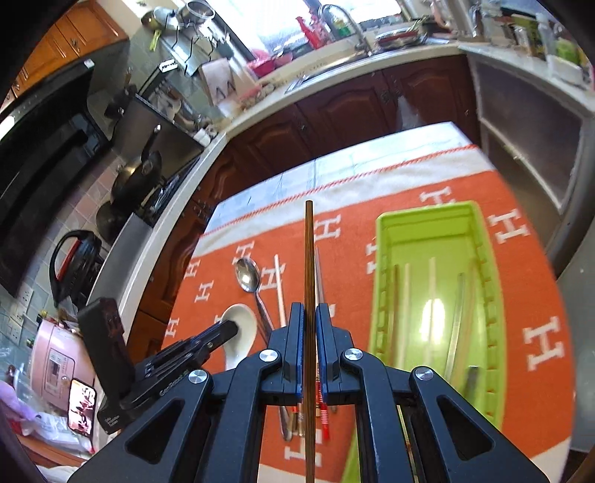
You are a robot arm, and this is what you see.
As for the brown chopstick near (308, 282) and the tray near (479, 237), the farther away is the tray.
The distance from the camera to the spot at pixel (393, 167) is 35.8 cm.
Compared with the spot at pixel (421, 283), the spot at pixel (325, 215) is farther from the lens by 14.2 cm.
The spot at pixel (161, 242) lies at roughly 54.9 cm from the camera.
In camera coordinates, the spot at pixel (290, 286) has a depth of 32.4 cm.
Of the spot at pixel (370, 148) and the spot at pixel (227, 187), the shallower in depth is the spot at pixel (370, 148).
